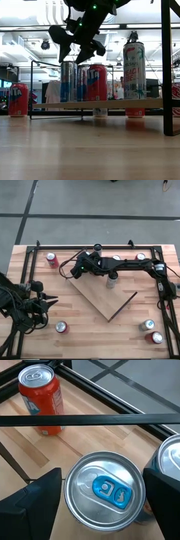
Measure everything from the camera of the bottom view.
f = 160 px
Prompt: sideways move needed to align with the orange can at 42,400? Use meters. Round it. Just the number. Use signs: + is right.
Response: -0.09

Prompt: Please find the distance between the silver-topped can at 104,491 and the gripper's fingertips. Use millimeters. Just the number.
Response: 13

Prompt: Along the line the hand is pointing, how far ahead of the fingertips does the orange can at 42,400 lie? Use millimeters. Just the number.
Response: 171

